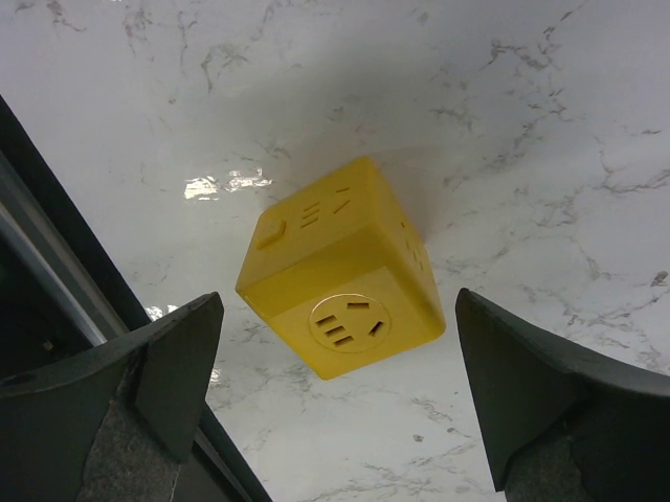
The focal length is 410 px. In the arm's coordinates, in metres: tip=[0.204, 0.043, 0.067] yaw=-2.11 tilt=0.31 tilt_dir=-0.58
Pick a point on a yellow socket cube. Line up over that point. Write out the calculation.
Yellow socket cube: pixel (336, 274)
Where the gripper would land: (336, 303)
Offset right in the image ≈ 0.001 m
Offset up in the image ≈ 0.014 m
Image right, in the arm's axes = (cos(yaw), sin(yaw)) = (cos(-2.11), sin(-2.11)) = (-0.513, -0.858)
Image up, in the arm's axes = (-sin(yaw), cos(yaw)) = (0.858, -0.513)
Move = offset right · image right + offset up · image up = 0.001 · (-0.513, -0.858) + 0.014 · (0.858, -0.513) = (0.011, -0.008) m
New position = tip + move = (0.204, 0.043) + (0.011, -0.008) = (0.215, 0.035) m
Distance to move = √(0.011² + (-0.008)²) = 0.014 m
Lined up to begin with (within 0.02 m)? 0.014 < 0.02, so yes
